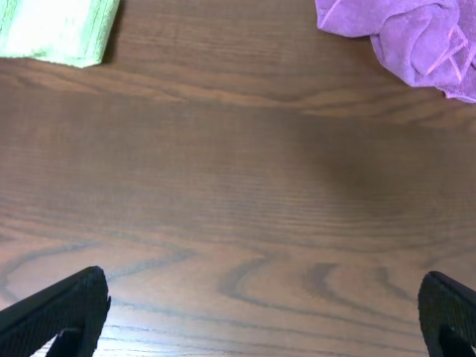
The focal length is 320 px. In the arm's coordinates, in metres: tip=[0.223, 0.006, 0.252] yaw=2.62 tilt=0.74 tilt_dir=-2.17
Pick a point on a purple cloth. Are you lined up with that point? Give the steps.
Purple cloth: at (468, 48)
Spot straight below the gripper: (242, 284)
Offset right in the picture ≈ 0.275 m
Offset up in the picture ≈ 0.285 m
Picture right, in the arm's axes = (cos(yaw), sin(yaw)) = (cos(2.62), sin(2.62)) = (-0.867, 0.498)
Picture up, in the arm's axes = (-sin(yaw), cos(yaw)) = (-0.498, -0.867)
Move = offset right × picture right + offset up × picture up = 0.275 × (-0.867, 0.498) + 0.285 × (-0.498, -0.867) = (-0.380, -0.110) m
Goal = tip + move = (0.223, 0.006) + (-0.380, -0.110) = (-0.157, -0.104) m
Distance to move = √((-0.380)² + (-0.110)²) = 0.396 m
Lined up (within 0.02 m)? 0.396 ≥ 0.02, so no
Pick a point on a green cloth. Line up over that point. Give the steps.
Green cloth: at (55, 31)
Spot straight below the gripper: (242, 284)
Offset right in the picture ≈ -0.227 m
Offset up in the picture ≈ 0.275 m
Picture right, in the arm's axes = (cos(yaw), sin(yaw)) = (cos(2.62), sin(2.62)) = (-0.867, 0.498)
Picture up, in the arm's axes = (-sin(yaw), cos(yaw)) = (-0.498, -0.867)
Move = offset right × picture right + offset up × picture up = -0.227 × (-0.867, 0.498) + 0.275 × (-0.498, -0.867) = (0.060, -0.351) m
Goal = tip + move = (0.223, 0.006) + (0.060, -0.351) = (0.283, -0.345) m
Distance to move = √(0.060² + (-0.351)²) = 0.356 m
Lined up already (within 0.02 m)? 0.356 ≥ 0.02, so no
